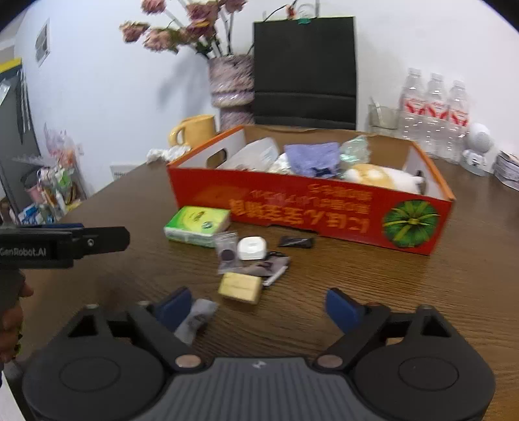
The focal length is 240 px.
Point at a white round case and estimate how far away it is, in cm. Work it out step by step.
Location: (252, 248)
Opposite edges: (237, 248), (267, 248)
Apparent size = 267 − 237 = 30 px
Physical size ≈ 3.0 cm
Distance = focal length × physical size / apparent size = 240 × 3.0 / 30 = 24.0 cm
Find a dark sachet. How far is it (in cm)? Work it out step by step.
Location: (296, 241)
Opposite edges: (279, 241), (314, 243)
Apparent size = √((314 − 279)² + (243 − 241)²) = 35 px
Physical size ≈ 3.7 cm
Distance = focal length × physical size / apparent size = 240 × 3.7 / 35 = 25.4 cm
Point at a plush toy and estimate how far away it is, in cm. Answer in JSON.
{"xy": [379, 176], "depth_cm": 25.5}
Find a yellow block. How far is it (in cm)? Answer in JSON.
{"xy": [239, 287], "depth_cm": 19.5}
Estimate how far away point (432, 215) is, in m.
0.192
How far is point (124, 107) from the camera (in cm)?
87.9
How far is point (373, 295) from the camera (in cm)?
19.2
